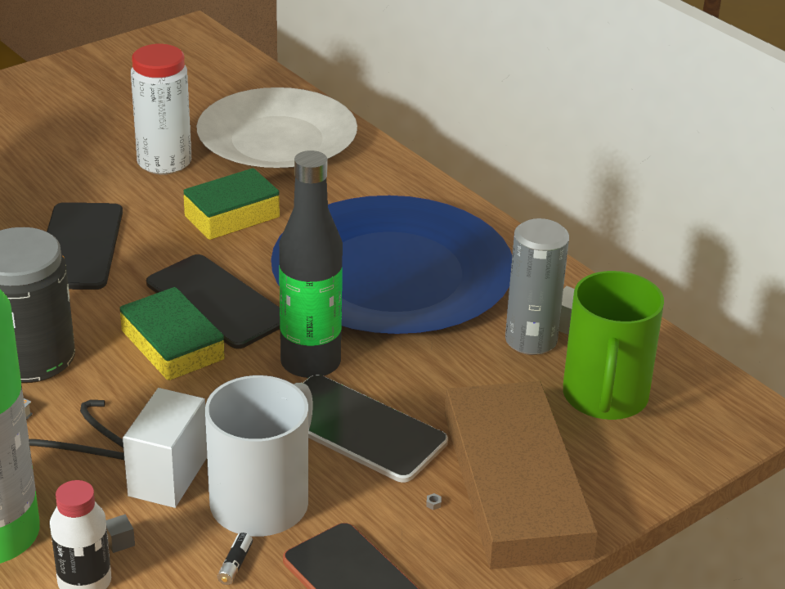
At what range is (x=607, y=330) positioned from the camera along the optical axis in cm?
148.2

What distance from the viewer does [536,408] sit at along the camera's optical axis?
59.00 inches

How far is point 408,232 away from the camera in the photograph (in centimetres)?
178.6

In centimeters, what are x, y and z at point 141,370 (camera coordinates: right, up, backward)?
(-24.5, -7.5, -158.0)

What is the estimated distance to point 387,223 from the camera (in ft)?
5.883

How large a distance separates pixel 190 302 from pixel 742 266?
60.1cm

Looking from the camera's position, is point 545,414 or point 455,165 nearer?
point 545,414

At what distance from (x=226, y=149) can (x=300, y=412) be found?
1.931 feet

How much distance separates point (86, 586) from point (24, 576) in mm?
62

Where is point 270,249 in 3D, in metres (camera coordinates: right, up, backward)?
(-0.133, 0.049, -1.759)

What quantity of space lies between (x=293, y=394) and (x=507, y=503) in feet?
0.679

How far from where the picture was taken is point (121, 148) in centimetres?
192.2

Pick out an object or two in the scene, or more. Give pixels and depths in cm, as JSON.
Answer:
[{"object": "can", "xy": [536, 285], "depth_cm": 156.5}, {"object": "mug", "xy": [612, 348], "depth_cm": 147.1}]

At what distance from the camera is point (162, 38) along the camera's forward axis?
2156mm

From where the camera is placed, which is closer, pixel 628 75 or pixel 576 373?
pixel 576 373

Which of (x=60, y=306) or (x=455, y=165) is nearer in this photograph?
(x=60, y=306)

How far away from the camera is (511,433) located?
4.820ft

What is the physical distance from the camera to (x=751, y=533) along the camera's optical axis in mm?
1900
